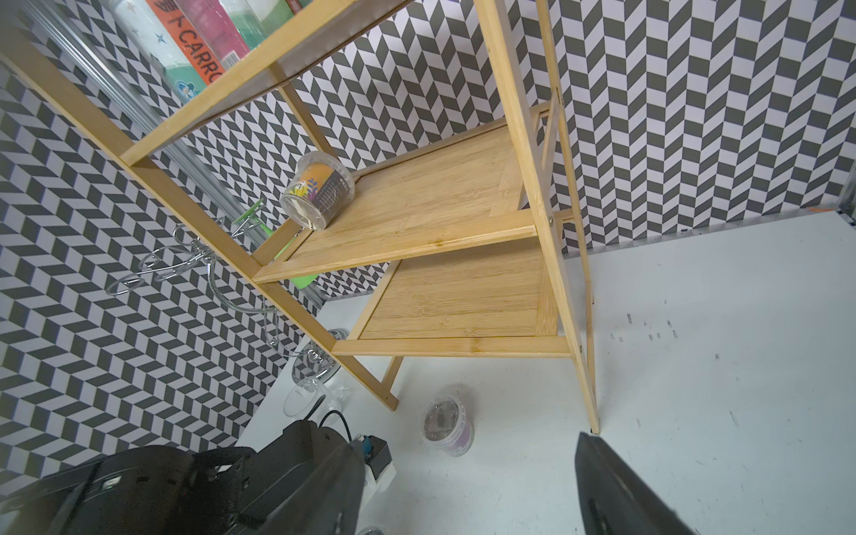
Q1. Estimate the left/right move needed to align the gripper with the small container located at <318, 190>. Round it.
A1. Left by 15 cm

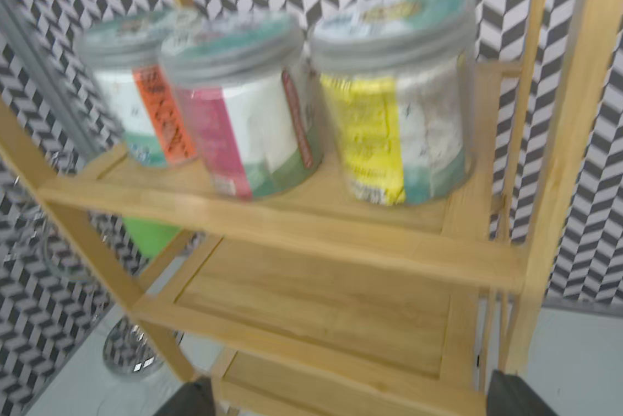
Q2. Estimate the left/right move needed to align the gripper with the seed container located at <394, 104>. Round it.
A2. Right by 3 cm

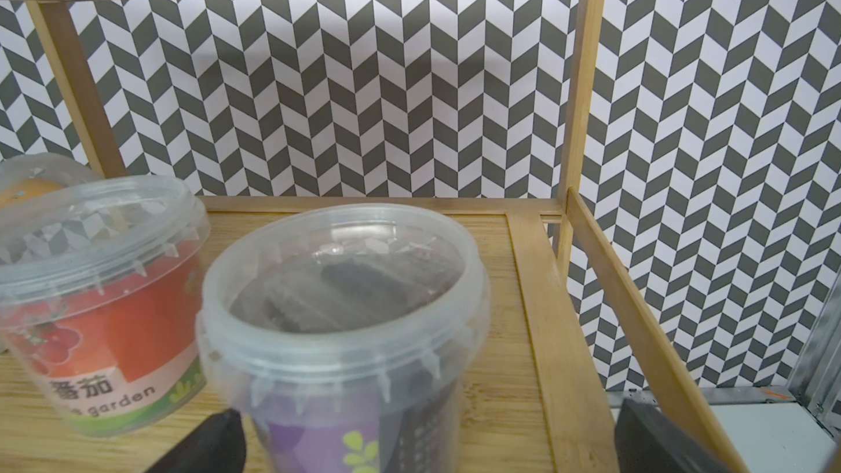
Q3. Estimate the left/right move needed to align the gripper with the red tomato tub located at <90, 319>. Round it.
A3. Left by 9 cm

